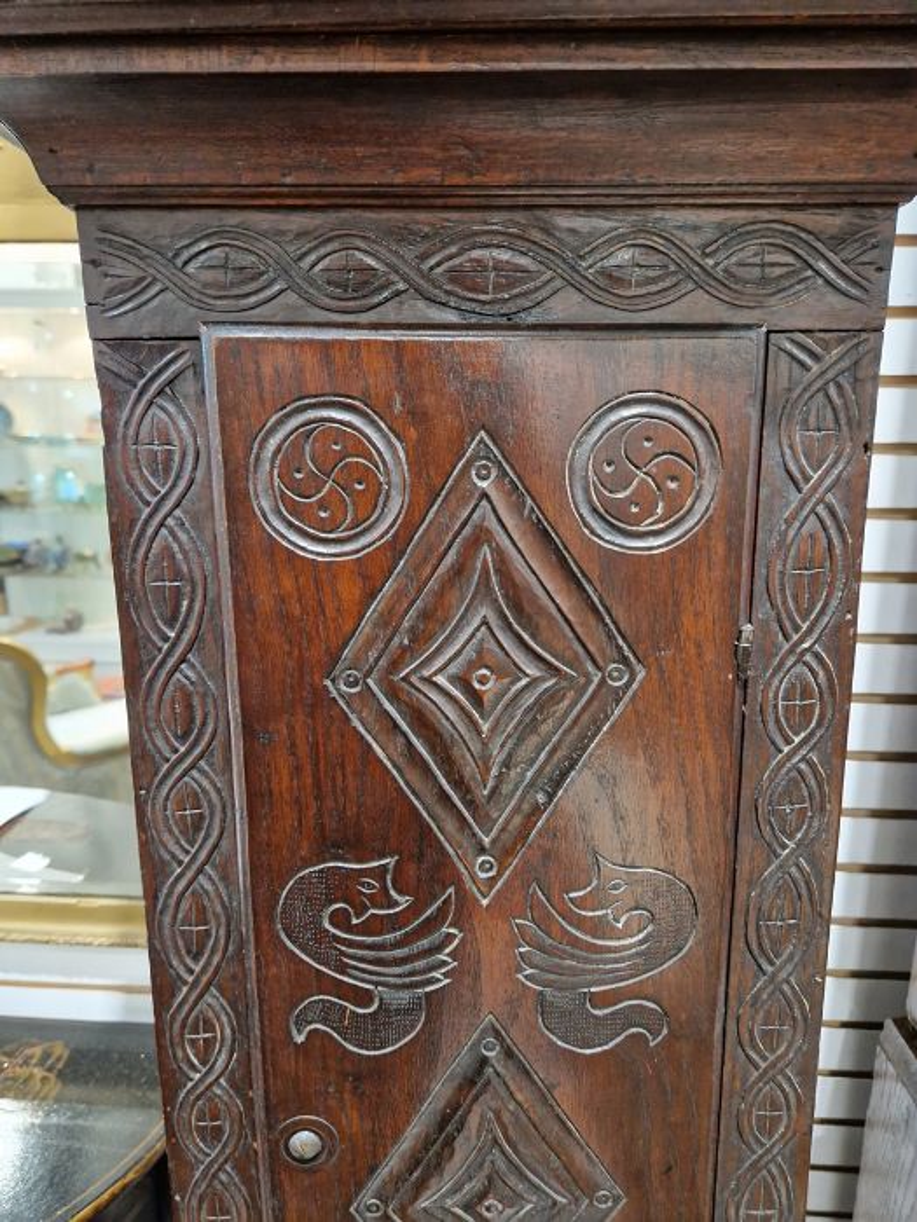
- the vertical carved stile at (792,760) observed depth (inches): 27.1
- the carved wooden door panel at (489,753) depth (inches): 27.1
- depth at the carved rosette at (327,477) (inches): 26.1
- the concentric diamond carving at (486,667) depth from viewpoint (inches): 26.8
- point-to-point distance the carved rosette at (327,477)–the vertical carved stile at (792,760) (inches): 12.2
